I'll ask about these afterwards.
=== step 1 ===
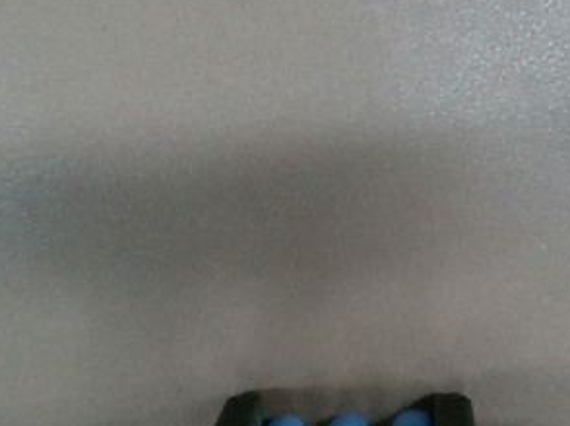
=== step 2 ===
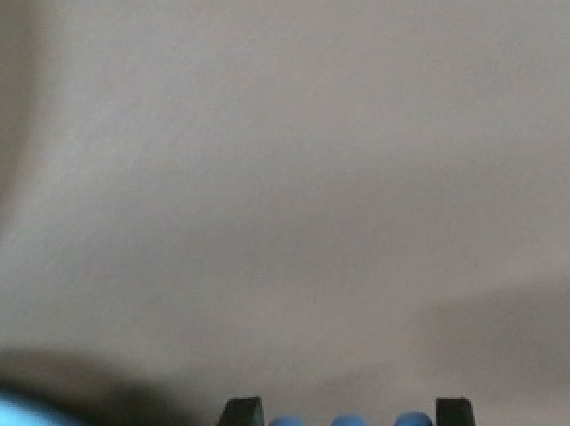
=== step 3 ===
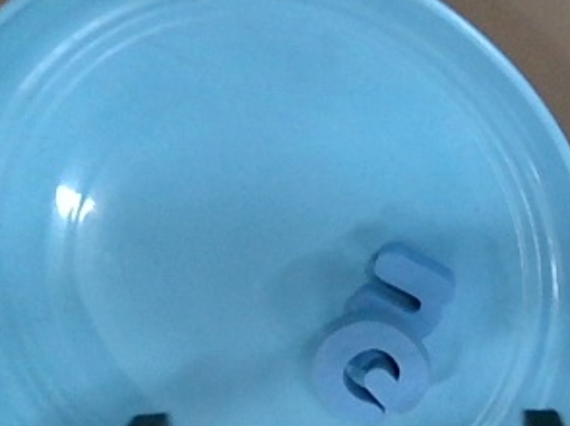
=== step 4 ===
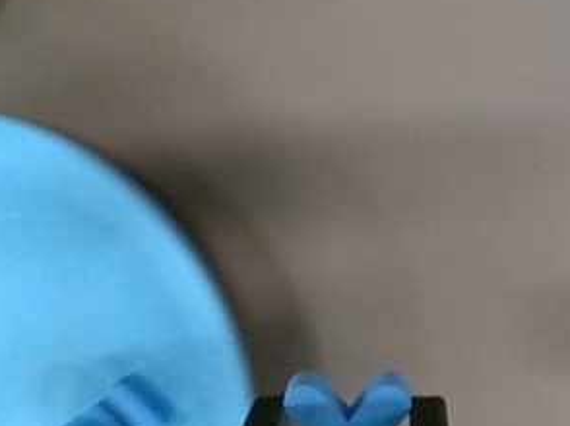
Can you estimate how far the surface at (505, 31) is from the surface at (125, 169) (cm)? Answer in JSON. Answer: {"value_cm": 13.9}
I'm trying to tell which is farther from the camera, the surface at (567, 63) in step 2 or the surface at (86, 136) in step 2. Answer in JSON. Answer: {"value": "surface at (86, 136) in step 2"}
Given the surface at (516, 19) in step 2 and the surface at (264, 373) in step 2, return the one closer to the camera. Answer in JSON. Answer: {"value": "surface at (516, 19) in step 2"}
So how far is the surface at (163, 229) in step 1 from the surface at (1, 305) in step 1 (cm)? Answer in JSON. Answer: {"value_cm": 3.7}
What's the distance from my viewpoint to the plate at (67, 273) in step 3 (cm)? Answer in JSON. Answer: {"value_cm": 24.2}
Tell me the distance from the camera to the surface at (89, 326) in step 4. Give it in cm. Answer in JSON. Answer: {"value_cm": 28.6}
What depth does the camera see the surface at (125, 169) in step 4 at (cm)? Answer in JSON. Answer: {"value_cm": 27.2}
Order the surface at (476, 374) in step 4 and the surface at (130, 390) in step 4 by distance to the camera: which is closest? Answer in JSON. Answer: {"value": "surface at (476, 374) in step 4"}
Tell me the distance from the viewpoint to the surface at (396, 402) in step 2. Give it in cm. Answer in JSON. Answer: {"value_cm": 22.1}
